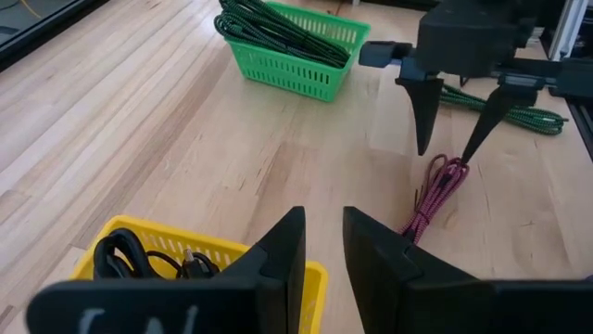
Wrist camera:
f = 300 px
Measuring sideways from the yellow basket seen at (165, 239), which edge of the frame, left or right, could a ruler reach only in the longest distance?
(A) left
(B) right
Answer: B
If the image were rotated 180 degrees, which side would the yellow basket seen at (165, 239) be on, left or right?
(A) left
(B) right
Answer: B
